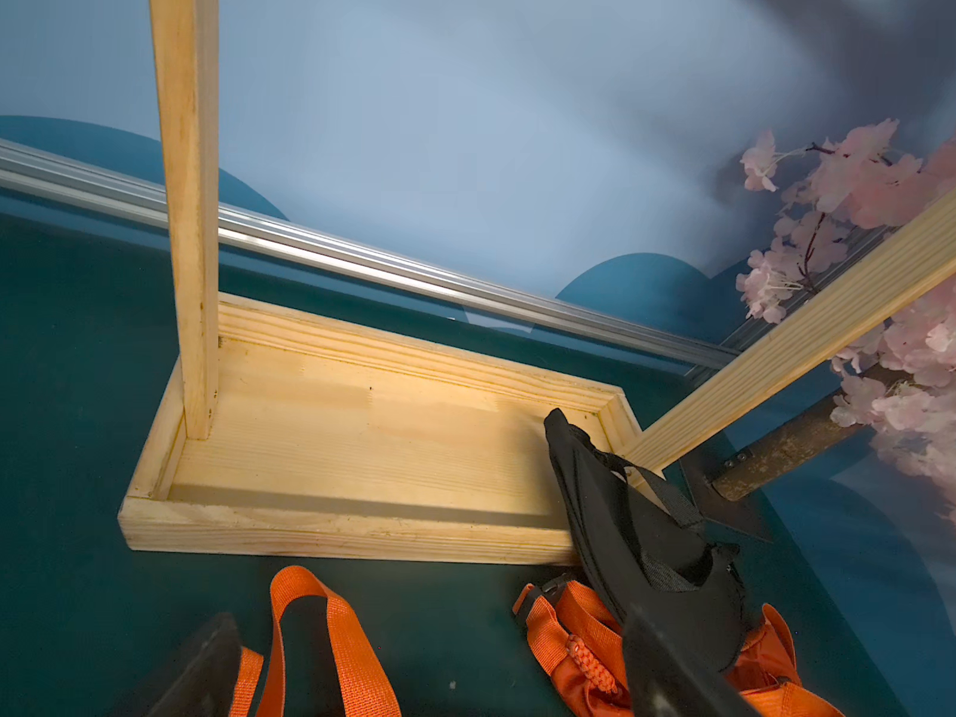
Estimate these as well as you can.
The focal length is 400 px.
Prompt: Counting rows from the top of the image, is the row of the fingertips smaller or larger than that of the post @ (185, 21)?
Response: larger

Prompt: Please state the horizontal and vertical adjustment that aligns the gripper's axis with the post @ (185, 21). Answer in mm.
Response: 93 mm to the left, 134 mm up

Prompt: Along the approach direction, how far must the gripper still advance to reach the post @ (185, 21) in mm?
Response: 131 mm

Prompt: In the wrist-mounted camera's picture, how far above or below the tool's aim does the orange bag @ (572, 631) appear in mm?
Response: 258 mm down

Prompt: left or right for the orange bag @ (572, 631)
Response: right

